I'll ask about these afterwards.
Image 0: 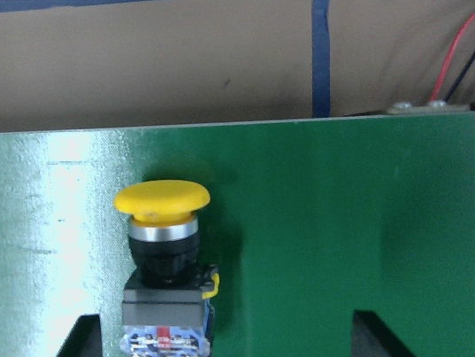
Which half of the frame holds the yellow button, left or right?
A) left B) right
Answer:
A
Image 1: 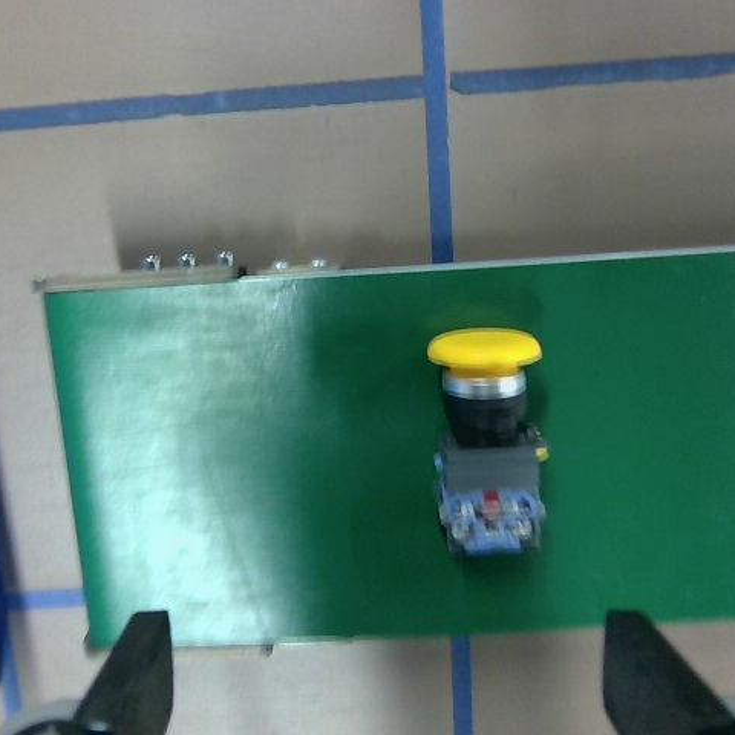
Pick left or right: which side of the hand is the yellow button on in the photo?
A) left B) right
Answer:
B
